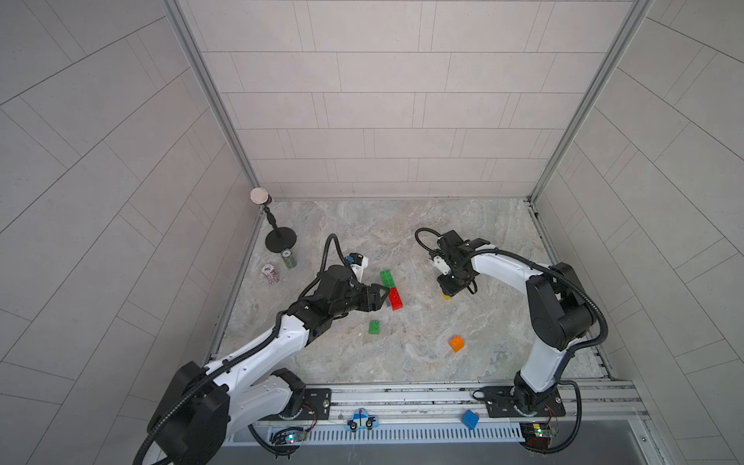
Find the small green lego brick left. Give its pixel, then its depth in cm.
(374, 328), 84.8 cm
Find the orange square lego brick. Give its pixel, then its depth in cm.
(457, 343), 82.3 cm
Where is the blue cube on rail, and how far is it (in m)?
(470, 419), 0.695 m
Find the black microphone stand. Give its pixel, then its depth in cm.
(280, 240), 104.8 cm
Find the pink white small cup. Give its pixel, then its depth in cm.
(272, 276), 92.0 cm
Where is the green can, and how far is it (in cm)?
(288, 256), 95.2 cm
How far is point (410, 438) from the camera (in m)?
0.69
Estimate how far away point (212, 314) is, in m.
0.91
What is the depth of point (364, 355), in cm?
81.8
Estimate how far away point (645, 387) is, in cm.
72.8
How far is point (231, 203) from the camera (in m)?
1.02
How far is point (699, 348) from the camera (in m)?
0.60
